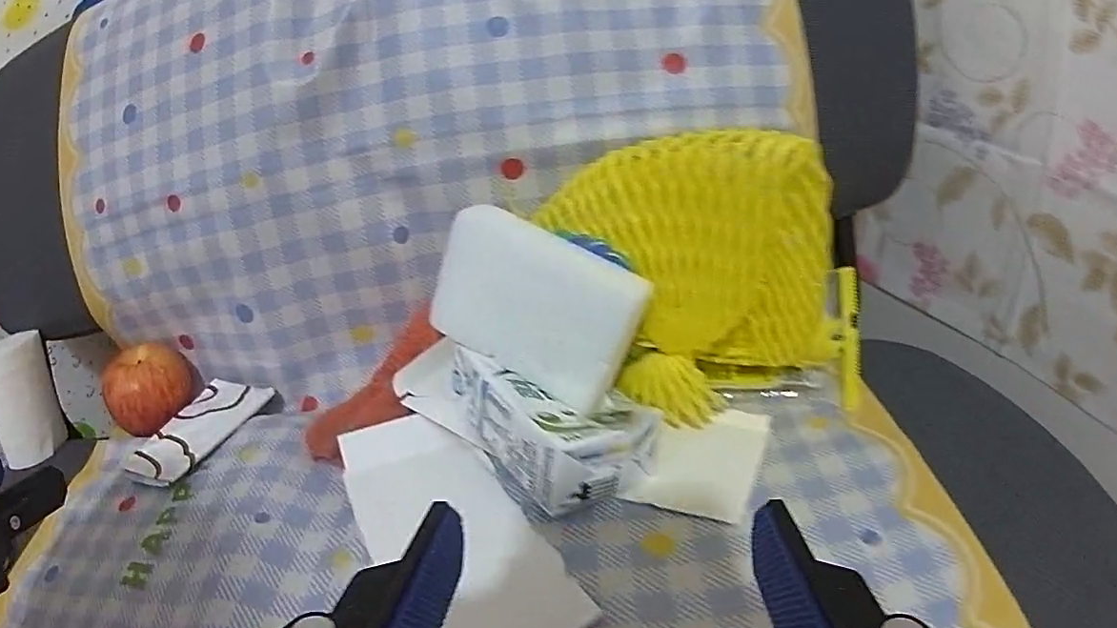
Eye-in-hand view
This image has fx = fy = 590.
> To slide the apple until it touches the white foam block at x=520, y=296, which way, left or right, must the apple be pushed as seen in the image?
Right.
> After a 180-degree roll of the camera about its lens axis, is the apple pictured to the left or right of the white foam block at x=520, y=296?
Right.
